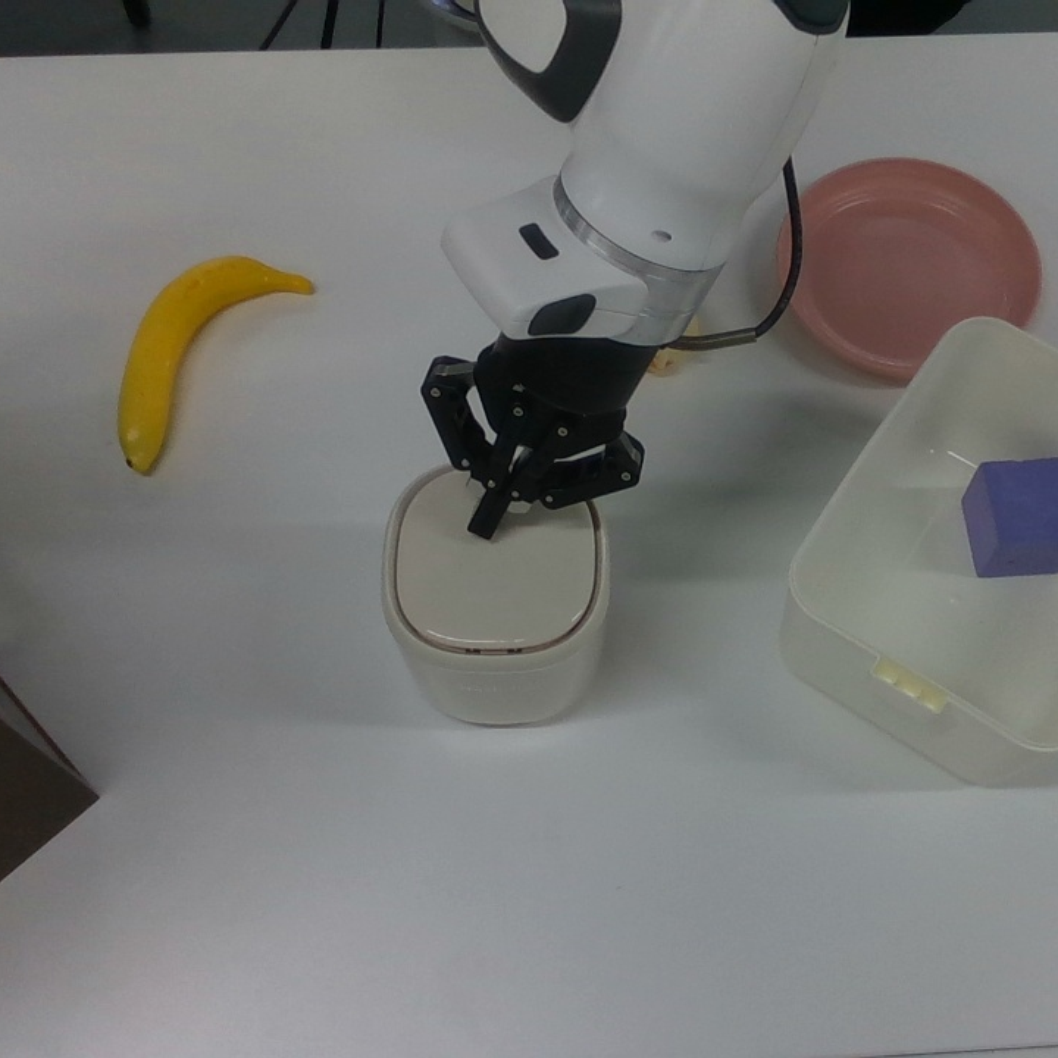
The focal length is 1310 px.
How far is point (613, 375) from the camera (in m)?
0.63
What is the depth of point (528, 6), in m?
0.56
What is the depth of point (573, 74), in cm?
55.9
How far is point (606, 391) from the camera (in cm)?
64.1
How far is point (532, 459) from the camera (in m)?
0.70
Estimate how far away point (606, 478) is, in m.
0.70
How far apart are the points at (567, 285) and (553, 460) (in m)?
0.15
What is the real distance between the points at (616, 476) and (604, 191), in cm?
18.0
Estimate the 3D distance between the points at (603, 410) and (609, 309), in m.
0.08
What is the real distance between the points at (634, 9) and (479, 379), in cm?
20.8
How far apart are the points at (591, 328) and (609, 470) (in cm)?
12.5
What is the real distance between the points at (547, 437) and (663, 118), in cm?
19.8
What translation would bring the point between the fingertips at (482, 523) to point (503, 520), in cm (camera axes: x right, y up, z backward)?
1.3, 0.2, 1.3
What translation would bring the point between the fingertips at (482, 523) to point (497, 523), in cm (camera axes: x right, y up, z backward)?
1.0, 0.0, 1.7
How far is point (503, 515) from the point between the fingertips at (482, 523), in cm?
2.2
